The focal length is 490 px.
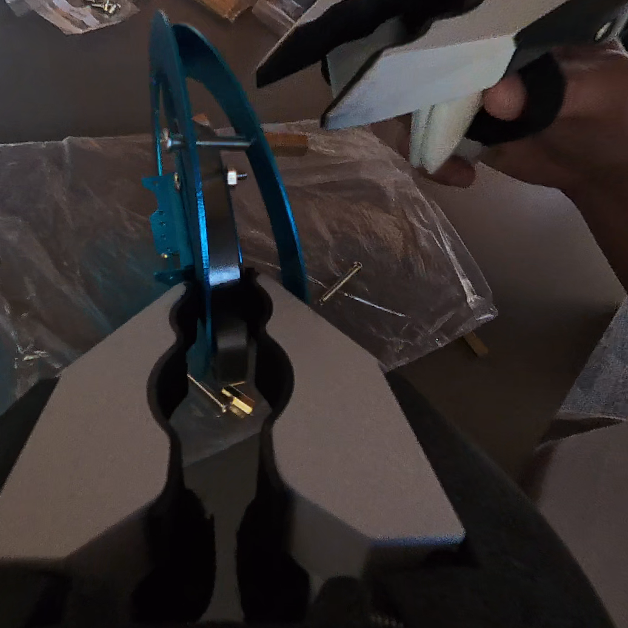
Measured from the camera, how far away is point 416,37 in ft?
0.56

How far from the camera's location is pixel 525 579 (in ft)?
0.22

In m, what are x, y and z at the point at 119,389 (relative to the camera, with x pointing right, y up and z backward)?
(-0.037, -0.014, -0.085)

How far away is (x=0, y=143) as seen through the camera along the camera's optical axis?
215 millimetres

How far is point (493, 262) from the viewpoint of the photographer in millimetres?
348

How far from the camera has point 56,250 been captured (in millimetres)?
201

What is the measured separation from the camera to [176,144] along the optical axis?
13.1cm

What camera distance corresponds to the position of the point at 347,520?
2.72 inches

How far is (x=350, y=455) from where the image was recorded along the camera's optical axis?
0.262ft

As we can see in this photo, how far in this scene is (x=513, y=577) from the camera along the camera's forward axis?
0.218 ft

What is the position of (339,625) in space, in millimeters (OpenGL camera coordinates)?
(2, -36, -57)
